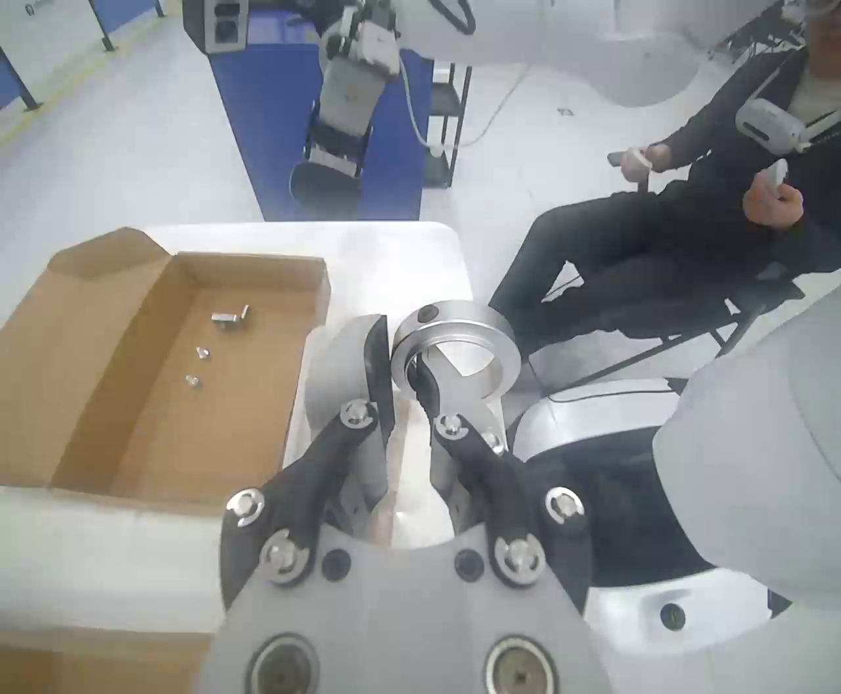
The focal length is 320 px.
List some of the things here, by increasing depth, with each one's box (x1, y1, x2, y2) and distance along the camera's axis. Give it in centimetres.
1. small metal block: [321, 549, 352, 582]; 6.1 cm
2. small metal block: [455, 549, 484, 583]; 6.1 cm
3. open cardboard box: [0, 228, 330, 514]; 36.1 cm
4. black folding chair: [564, 264, 805, 389]; 83.0 cm

